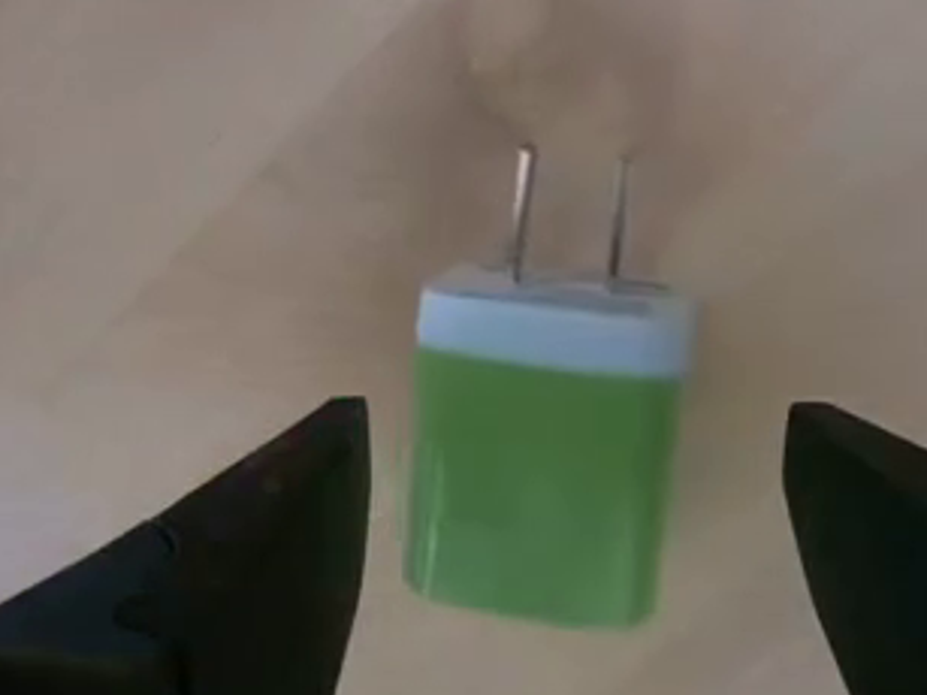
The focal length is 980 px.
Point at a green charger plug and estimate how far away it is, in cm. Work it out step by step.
Position in the image: (554, 355)
Opposite edges: (417, 370), (678, 404)
Apparent size = sqrt((678 - 417)^2 + (404 - 370)^2) = 263 px
Actual size ≈ 3.0 cm
Depth = focal length * actual size / apparent size = 980 * 3.0 / 263 = 11.2 cm
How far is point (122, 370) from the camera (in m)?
0.157
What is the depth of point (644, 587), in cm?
11.8
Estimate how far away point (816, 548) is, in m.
0.095
